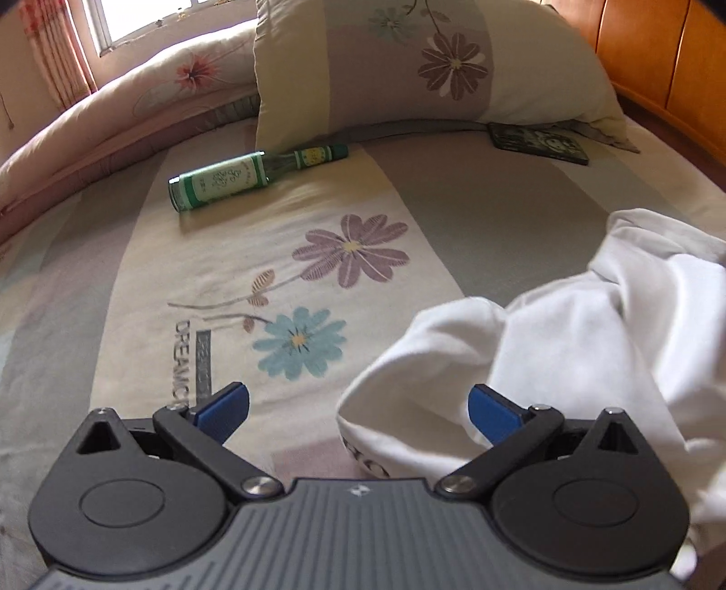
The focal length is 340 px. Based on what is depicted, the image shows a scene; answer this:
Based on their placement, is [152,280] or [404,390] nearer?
[404,390]

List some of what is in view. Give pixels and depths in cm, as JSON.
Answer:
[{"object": "bottle", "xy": [227, 182], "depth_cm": 37.4}]

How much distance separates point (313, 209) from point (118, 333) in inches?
9.64

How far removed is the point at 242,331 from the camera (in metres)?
0.264

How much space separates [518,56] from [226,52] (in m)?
0.491

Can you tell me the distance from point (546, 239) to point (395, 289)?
0.165m

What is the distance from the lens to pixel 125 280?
1.043 feet

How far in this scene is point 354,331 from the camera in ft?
0.830

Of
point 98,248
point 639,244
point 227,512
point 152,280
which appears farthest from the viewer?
point 98,248

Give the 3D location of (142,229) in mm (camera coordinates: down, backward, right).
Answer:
(-103, -377, -290)

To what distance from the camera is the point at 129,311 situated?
0.943 ft

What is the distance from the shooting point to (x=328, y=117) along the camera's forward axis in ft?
1.317

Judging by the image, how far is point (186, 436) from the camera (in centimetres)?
7.5

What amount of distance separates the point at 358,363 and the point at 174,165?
1.652 feet

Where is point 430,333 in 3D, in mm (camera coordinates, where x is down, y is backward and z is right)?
(16, -191, 41)

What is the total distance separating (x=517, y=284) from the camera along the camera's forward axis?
0.261 meters

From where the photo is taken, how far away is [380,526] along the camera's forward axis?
49 millimetres

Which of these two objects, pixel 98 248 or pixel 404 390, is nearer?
pixel 404 390
